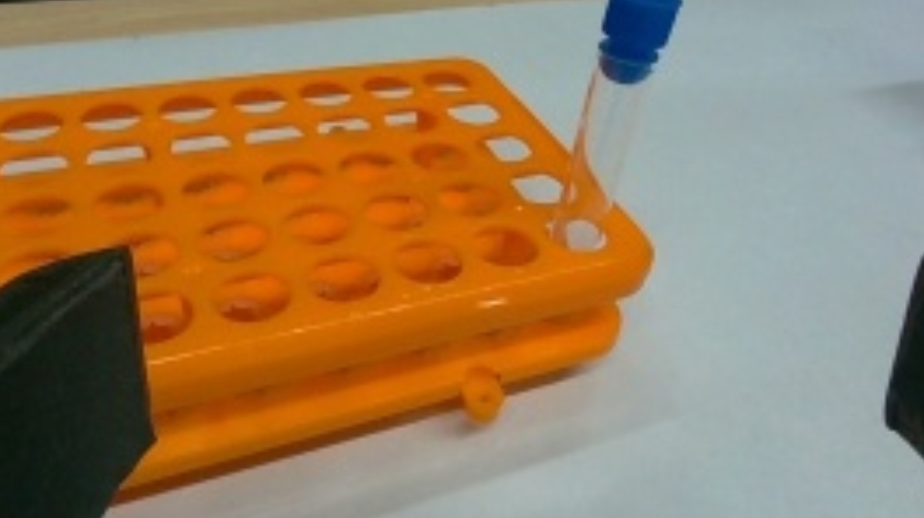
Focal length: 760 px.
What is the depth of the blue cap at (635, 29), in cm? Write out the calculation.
Physical size ≈ 1.5 cm
Opposite edges: (602, 18), (665, 39)
Apparent size = √((665 - 602)² + (39 - 18)²) = 66 px
Distance from the camera = focal length × physical size / apparent size = 760 × 1.5 / 66 = 17.3 cm
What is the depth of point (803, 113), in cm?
39.1
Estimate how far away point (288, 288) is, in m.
0.184
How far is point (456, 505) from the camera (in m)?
0.197
